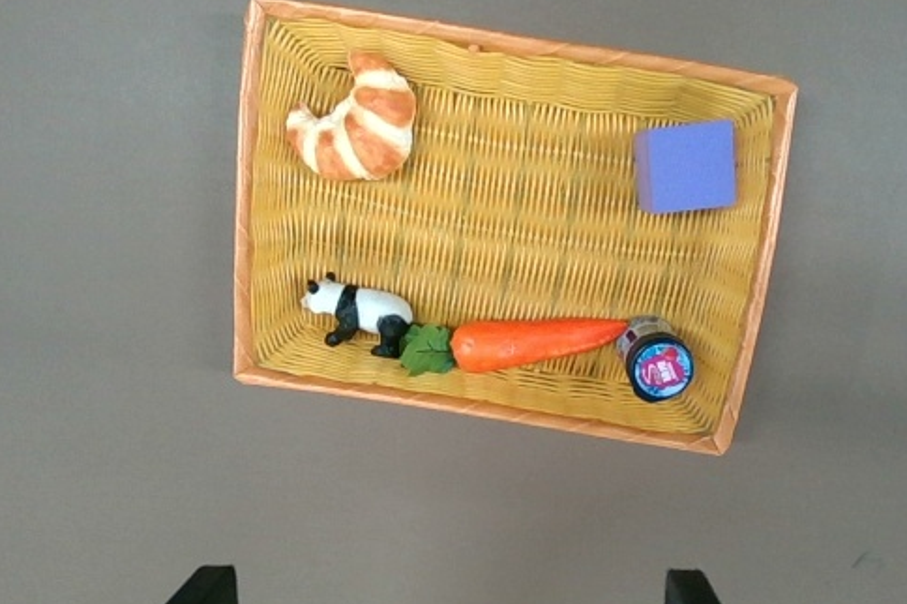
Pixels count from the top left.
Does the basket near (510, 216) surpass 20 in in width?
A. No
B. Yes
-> A. No
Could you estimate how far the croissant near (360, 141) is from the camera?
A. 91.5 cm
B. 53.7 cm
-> B. 53.7 cm
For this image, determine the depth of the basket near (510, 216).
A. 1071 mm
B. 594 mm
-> B. 594 mm
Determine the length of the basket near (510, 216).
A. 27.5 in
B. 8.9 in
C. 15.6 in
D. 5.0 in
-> C. 15.6 in
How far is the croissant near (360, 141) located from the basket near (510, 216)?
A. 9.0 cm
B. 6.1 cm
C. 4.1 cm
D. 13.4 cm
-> D. 13.4 cm
